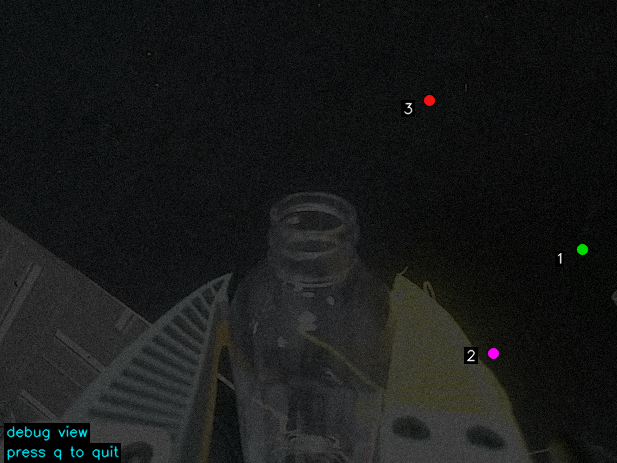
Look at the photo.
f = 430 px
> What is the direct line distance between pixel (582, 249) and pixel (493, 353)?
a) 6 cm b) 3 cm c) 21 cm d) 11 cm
a
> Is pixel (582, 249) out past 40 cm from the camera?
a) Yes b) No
b
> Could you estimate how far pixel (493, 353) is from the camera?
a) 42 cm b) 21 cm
b
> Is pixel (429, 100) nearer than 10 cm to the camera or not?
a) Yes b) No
b
